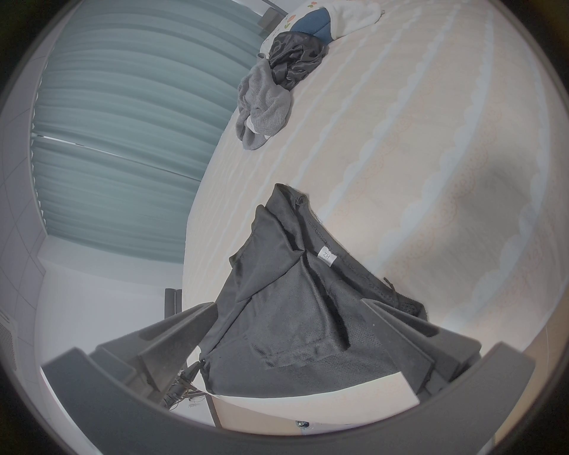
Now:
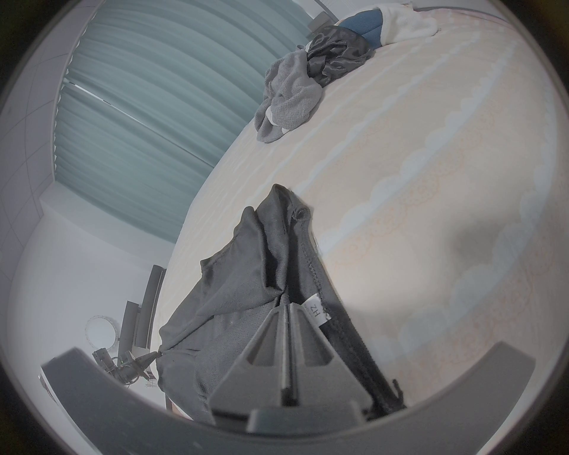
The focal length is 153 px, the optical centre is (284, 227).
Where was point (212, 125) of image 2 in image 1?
[189, 141]
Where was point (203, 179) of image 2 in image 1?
[193, 194]
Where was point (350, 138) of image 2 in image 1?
[322, 138]
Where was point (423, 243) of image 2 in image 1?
[378, 198]
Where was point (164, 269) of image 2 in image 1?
[177, 290]
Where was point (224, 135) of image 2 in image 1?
[202, 147]
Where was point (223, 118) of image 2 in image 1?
[197, 131]
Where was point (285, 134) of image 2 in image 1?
[268, 139]
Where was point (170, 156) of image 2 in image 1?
[155, 180]
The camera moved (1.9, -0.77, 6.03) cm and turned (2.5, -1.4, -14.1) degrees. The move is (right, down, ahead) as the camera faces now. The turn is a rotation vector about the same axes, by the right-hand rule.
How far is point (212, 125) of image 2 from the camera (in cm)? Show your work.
Same point in image 1: (189, 141)
Lens distortion: too large to triangulate
Depth ≈ 119.5 cm
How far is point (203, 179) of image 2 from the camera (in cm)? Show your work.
Same point in image 1: (193, 194)
Lens distortion: too large to triangulate
Depth ≈ 157.5 cm
